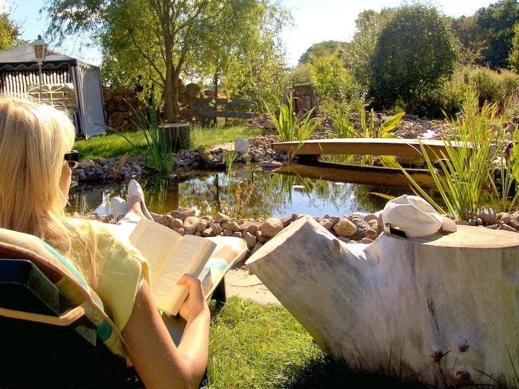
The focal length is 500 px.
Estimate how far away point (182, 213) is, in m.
3.855
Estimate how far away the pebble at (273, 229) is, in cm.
327.9
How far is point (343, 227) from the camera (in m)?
3.262
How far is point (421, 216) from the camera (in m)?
1.516
